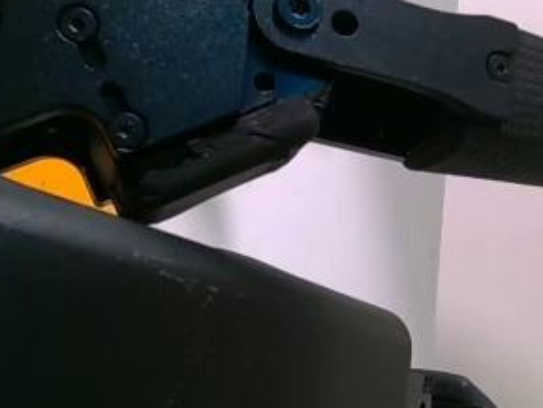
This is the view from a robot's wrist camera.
<question>Give me the depth of the point at (333, 194).</question>
<answer>45.9 cm</answer>
<question>Report the depth value at the point at (416, 220).</question>
<answer>60.9 cm</answer>
<question>Distance, the point at (515, 254) to the point at (461, 313)?</question>
<answer>7.4 cm</answer>
